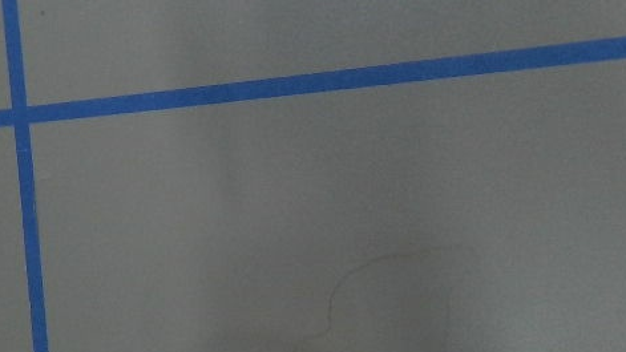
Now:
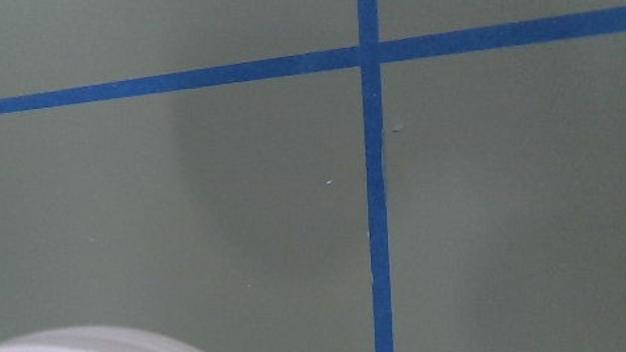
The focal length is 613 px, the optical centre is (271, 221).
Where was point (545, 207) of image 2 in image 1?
[156, 241]
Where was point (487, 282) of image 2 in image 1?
[118, 304]
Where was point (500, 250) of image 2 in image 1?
[126, 277]
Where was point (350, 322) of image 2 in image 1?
[15, 346]
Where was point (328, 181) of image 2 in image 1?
out of view
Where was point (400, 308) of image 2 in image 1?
[55, 331]
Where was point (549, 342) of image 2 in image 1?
[166, 349]
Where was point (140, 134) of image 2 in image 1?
out of view
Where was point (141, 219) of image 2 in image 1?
out of view
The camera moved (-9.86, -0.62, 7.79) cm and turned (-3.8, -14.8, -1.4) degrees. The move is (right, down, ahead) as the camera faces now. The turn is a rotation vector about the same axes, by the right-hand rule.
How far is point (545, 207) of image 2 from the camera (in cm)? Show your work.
In image 1: (156, 241)
Lens distortion: small
With the camera's turn undone = (156, 241) rotated by (3.8, 14.8, 1.4) degrees = (316, 199)
Parallax in x = 316 - 545 = -229 px
Pixels from centre = 316 - 271 = 45 px
Depth = (focal length * move right - pixels from centre * move ahead) / parallax = (613 * (-9.86) - 45 * 7.79) / (-229) = (-6044.18 - 350.55) / (-229) = -6394.73 / (-229) = 27.9 cm
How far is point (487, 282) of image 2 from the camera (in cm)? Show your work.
In image 1: (118, 304)
Lens distortion: small
With the camera's turn undone = (118, 304) rotated by (3.8, 14.8, 1.4) degrees = (278, 259)
Parallax in x = 278 - 487 = -209 px
Pixels from centre = 278 - 271 = 7 px
Depth = (focal length * move right - pixels from centre * move ahead) / parallax = (613 * (-9.86) - 7 * 7.79) / (-209) = (-6044.18 - 54.53) / (-209) = -6098.71 / (-209) = 29.2 cm
